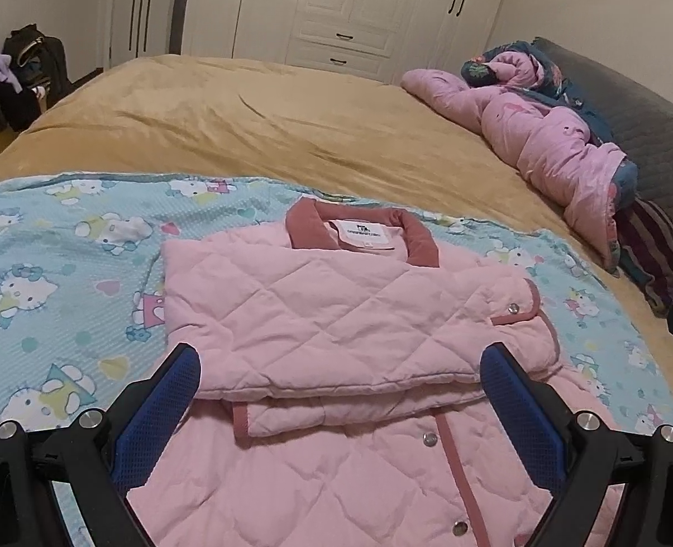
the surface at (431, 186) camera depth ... 0.744 meters.
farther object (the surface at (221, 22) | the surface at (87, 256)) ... The surface at (221, 22).
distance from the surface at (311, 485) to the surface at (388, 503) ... 0.068 meters.
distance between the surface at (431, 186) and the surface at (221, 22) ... 2.172 meters.
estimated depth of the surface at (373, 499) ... 0.243 meters.
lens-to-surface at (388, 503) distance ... 0.242 meters.
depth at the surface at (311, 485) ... 0.244 meters.
